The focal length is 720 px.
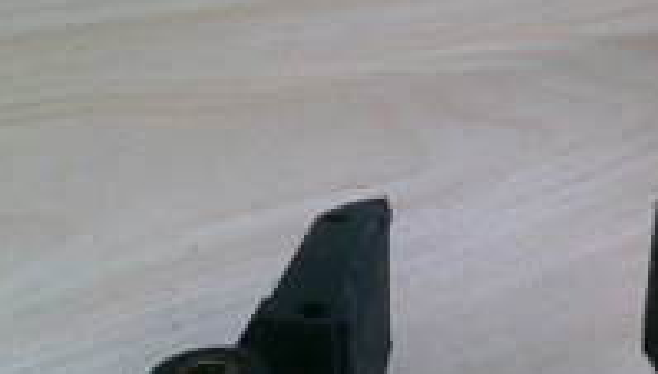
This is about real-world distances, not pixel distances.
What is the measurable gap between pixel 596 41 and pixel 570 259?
0.226ft

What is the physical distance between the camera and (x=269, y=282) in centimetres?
13.9

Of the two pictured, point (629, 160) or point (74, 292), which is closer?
point (74, 292)

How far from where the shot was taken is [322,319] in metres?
0.079

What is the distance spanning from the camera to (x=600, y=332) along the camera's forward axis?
13.3 cm

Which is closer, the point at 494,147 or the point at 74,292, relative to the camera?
the point at 74,292

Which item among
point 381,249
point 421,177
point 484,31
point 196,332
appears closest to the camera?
point 381,249

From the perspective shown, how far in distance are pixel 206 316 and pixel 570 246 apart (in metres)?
0.074

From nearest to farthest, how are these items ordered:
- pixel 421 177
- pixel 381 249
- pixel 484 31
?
pixel 381 249
pixel 421 177
pixel 484 31

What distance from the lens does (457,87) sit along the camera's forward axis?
17.0 centimetres

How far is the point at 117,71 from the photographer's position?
16.8 centimetres

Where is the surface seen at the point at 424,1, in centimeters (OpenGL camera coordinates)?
(2.5, 4.7, -18.7)

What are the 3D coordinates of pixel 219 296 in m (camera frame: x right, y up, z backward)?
(-0.019, -0.020, -0.137)

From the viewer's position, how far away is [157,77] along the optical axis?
16.7cm

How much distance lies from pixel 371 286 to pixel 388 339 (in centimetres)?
2.3

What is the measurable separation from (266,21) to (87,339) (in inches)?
3.35

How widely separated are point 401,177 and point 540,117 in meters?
0.039

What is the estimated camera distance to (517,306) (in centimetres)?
13.6

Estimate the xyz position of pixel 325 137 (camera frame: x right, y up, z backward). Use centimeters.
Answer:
(0.0, 1.0, -16.0)

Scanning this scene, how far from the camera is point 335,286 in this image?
0.277 ft

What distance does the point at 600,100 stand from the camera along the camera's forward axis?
0.557 feet

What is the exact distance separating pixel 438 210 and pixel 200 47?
6.6cm
